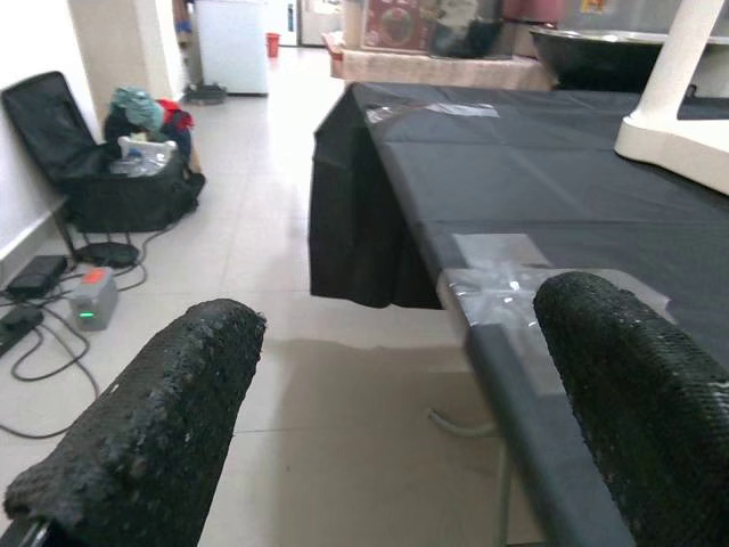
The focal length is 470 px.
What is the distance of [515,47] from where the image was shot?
1.335 meters

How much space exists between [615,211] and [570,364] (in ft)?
1.110

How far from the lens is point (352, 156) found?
824mm

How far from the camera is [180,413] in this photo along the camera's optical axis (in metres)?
0.067

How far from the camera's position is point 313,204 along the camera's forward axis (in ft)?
3.047

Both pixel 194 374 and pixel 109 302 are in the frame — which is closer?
pixel 194 374

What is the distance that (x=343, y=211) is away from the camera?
35.18 inches

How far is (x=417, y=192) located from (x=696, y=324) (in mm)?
218

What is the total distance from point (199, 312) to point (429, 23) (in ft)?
4.386

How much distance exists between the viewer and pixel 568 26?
1116 millimetres

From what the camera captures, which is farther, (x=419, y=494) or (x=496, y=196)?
(x=419, y=494)

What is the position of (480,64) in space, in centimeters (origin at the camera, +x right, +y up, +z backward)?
(29.5, 57.5, -126.6)

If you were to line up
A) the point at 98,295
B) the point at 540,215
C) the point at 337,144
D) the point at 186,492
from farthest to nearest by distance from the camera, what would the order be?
the point at 98,295 > the point at 337,144 > the point at 540,215 > the point at 186,492

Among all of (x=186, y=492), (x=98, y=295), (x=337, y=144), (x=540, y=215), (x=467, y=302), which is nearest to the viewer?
(x=186, y=492)

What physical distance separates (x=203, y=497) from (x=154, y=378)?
22 mm

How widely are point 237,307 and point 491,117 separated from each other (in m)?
0.600

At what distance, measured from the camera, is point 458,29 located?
48.70 inches

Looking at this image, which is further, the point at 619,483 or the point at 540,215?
the point at 540,215

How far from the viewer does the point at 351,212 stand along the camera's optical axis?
34.66 inches

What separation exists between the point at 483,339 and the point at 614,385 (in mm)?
157

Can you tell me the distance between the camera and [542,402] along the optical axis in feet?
0.646

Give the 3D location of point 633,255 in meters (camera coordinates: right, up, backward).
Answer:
(0.177, 0.014, -0.315)

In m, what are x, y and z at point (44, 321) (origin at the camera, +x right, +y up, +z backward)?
(-0.887, -0.124, -1.264)
